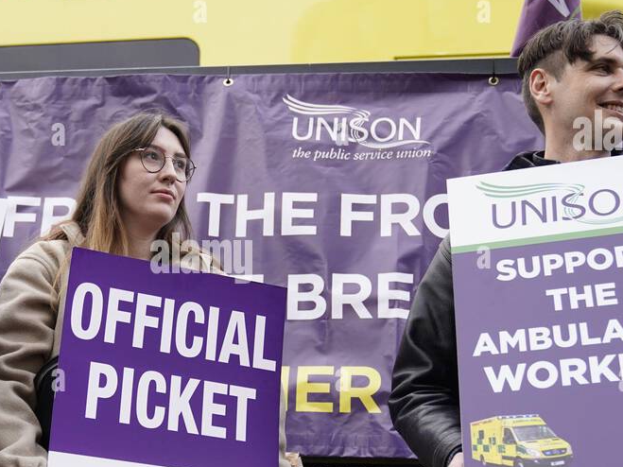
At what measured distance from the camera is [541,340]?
2732 mm

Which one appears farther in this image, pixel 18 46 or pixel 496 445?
pixel 18 46

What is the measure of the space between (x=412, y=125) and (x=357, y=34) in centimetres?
150

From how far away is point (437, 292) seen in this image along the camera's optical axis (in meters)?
2.95

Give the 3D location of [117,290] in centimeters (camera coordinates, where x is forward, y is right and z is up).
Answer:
(284, -48, -14)

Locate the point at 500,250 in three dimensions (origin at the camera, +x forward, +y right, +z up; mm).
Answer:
(2897, 462, -45)

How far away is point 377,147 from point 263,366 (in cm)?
186

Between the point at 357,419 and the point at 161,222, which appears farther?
the point at 357,419

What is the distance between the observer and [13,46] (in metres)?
6.27

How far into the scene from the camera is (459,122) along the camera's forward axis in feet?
15.3

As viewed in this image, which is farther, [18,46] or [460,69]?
[18,46]

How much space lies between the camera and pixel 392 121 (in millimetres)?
4672

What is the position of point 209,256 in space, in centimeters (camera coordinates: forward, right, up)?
(320, -28, -6)

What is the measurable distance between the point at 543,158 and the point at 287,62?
2996 mm

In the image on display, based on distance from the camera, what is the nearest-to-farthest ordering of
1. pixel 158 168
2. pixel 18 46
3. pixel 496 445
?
pixel 496 445
pixel 158 168
pixel 18 46

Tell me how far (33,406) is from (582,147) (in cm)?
157

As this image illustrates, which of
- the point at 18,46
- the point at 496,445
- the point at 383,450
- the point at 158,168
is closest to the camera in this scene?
the point at 496,445

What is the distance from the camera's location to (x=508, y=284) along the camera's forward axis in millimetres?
2841

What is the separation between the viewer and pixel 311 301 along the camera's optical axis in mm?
4333

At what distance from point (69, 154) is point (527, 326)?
101 inches

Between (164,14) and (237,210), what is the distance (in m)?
2.04

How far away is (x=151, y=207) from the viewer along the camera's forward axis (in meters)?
3.12

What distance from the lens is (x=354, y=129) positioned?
466cm
